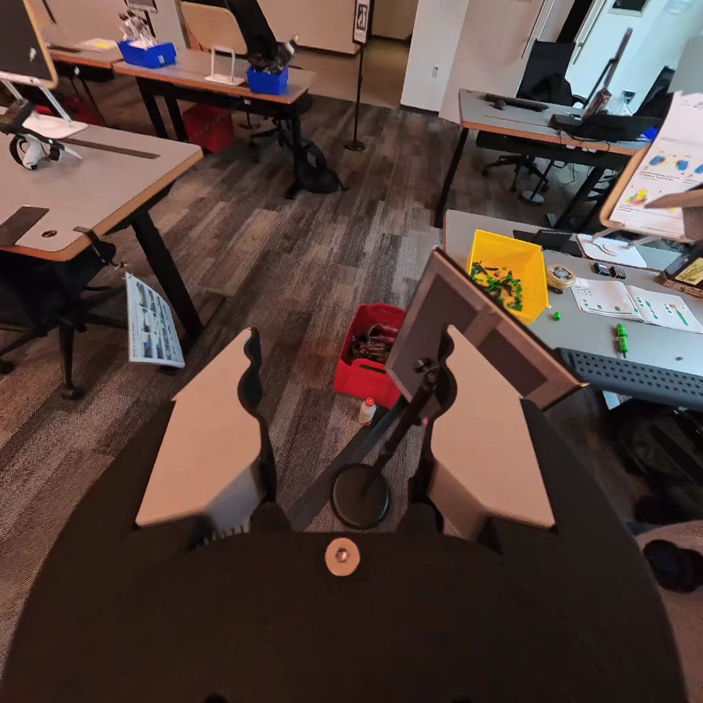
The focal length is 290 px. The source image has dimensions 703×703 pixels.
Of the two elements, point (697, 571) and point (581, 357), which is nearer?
point (697, 571)

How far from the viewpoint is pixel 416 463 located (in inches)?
51.27

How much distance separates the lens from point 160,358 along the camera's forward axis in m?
1.055

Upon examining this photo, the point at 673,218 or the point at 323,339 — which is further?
the point at 323,339

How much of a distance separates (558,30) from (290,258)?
436.1 cm

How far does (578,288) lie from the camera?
0.993m

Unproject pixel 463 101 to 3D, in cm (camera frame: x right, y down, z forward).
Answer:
(77.8, -173.6, 205.2)

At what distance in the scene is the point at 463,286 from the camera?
0.383 metres

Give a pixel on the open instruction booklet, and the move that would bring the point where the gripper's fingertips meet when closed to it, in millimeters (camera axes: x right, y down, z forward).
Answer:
(624, 304), offset (876, -137, 794)

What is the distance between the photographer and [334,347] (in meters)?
1.646

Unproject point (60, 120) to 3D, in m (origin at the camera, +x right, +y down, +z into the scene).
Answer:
(-1.182, -0.940, 1.199)

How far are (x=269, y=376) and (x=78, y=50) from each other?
267.3 cm

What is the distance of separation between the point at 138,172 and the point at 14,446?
119.7 centimetres

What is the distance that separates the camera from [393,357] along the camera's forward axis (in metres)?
0.596

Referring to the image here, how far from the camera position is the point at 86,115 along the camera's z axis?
258.6cm

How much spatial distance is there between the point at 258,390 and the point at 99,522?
0.174 feet

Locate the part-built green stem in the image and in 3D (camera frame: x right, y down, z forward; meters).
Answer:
[621,338], at (0.777, -0.036, 0.849)

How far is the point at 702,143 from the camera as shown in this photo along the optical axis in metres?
0.868

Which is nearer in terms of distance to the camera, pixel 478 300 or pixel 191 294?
pixel 478 300
